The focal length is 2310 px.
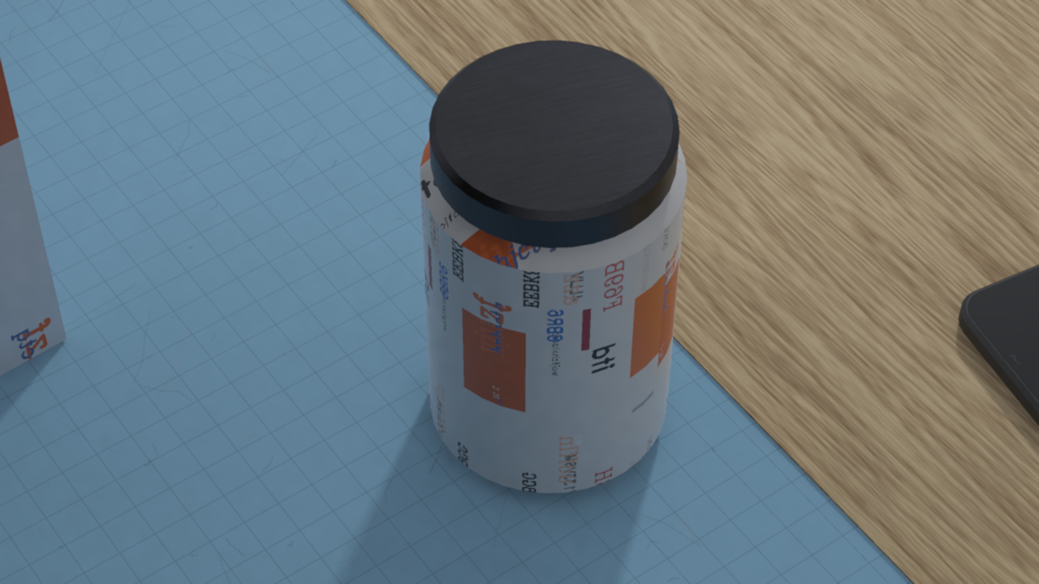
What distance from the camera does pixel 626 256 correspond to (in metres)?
0.64

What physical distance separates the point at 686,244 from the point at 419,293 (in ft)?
0.30

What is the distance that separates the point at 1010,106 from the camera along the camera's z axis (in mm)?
831

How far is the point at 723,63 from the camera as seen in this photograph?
33.25 inches

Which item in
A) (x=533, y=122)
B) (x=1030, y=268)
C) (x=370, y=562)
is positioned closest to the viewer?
(x=533, y=122)

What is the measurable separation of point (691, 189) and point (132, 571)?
0.24 meters

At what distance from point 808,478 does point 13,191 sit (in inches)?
10.29

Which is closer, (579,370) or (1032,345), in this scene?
(579,370)

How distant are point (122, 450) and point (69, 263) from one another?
0.271 feet

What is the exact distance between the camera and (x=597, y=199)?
626mm

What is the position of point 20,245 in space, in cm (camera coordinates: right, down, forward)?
(-15.5, -1.4, 71.8)

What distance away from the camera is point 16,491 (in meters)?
0.72

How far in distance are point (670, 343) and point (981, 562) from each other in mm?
116

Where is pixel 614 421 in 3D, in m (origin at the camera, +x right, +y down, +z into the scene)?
(0.028, 0.039, 0.696)

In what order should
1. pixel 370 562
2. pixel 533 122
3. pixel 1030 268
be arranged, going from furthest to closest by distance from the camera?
pixel 1030 268, pixel 370 562, pixel 533 122

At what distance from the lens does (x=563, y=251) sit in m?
0.64

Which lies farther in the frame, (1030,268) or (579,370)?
(1030,268)

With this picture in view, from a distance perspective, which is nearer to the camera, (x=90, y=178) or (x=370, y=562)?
(x=370, y=562)

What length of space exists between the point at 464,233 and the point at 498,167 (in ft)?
0.07

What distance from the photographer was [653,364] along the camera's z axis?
69.2 cm

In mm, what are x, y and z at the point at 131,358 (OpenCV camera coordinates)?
(-127, 22, 757)

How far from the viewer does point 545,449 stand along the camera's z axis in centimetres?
69.9

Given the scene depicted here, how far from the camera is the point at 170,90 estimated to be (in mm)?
836
